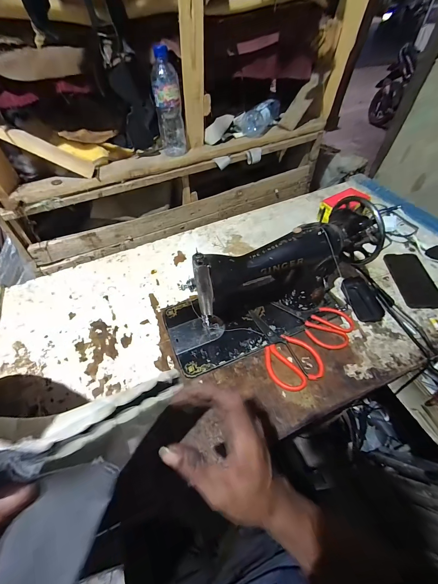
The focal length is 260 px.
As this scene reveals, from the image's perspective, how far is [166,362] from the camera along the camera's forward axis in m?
0.52

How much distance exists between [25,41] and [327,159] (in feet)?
3.57

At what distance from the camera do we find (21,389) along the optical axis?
1.625ft

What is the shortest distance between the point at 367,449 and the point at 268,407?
1.833 feet

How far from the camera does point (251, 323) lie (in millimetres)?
567

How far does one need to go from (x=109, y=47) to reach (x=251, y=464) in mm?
812

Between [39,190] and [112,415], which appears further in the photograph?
[39,190]

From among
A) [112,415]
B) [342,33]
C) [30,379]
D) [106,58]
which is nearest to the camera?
[112,415]

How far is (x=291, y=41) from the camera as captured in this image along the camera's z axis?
76.2 cm

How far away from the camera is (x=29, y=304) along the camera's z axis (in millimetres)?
633

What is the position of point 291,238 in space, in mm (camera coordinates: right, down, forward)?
(126, -93, 461)

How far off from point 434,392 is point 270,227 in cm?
54.9

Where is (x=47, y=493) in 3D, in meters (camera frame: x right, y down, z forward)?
(-0.131, 0.155, 0.202)

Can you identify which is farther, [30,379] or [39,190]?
[39,190]

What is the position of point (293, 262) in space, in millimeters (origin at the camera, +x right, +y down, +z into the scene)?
(134, -52, 470)

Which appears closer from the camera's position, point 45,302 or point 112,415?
point 112,415

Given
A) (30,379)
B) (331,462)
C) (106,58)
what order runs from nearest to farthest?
(30,379), (106,58), (331,462)

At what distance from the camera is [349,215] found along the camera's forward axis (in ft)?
1.62

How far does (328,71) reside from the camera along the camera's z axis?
2.590 ft

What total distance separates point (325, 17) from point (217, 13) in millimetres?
346

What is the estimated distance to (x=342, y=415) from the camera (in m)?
0.85

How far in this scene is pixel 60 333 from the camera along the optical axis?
0.57 m

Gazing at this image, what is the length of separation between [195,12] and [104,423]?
2.508 ft
